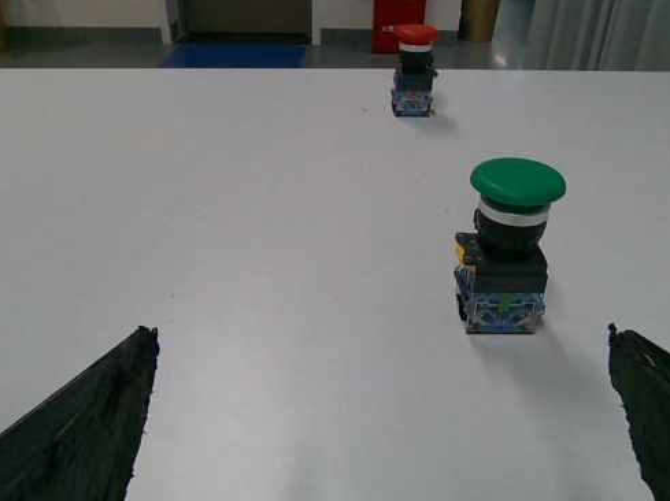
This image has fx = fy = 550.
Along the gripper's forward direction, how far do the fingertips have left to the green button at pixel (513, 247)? 11.4 cm
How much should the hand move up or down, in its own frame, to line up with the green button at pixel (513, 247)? down by 5.2 cm
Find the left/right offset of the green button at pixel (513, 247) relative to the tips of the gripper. right by 6.8 cm
